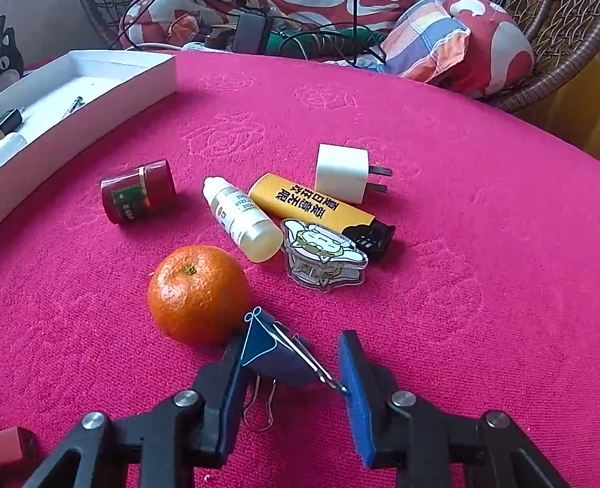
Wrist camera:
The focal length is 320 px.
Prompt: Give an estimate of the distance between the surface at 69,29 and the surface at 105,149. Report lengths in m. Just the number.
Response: 0.671

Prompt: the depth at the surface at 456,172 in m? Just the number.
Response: 0.214

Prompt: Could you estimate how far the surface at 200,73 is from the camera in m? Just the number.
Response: 0.316

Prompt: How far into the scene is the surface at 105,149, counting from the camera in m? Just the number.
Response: 0.217

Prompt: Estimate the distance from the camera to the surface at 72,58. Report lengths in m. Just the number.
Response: 0.319

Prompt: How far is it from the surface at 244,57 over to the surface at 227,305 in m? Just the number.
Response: 0.356

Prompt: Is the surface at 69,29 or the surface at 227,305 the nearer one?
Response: surface at 227,305

